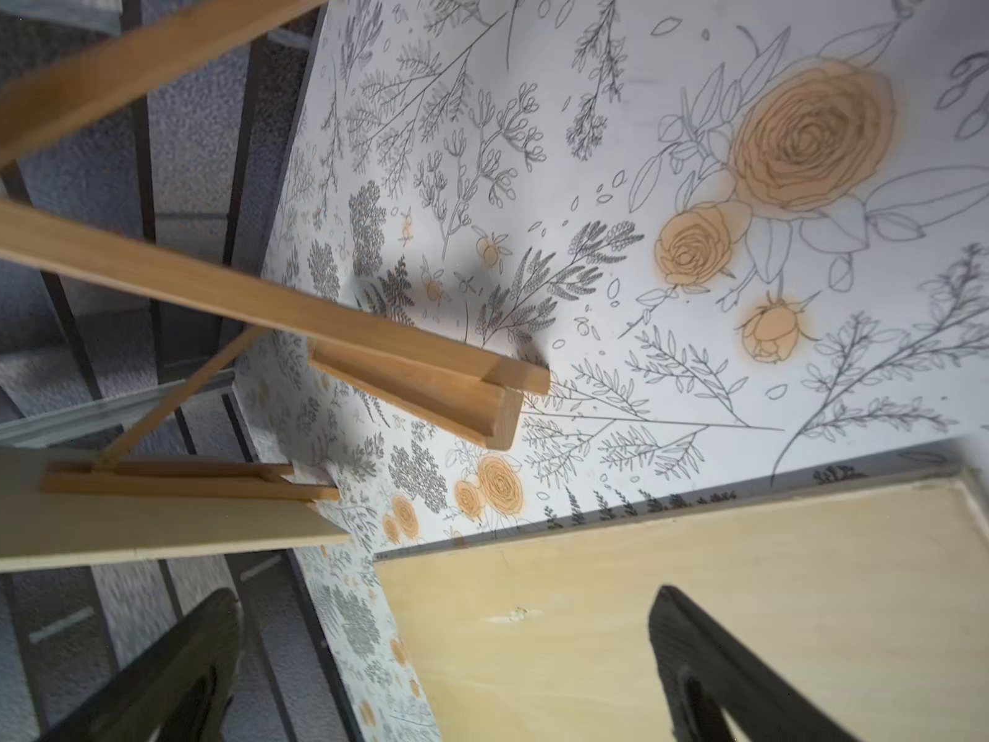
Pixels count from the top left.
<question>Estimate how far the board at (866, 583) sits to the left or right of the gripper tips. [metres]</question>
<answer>0.143 m right.</answer>
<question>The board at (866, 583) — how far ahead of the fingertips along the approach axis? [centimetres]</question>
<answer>3.5 cm.</answer>
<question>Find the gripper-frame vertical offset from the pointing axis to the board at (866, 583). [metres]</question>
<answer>0.034 m down.</answer>
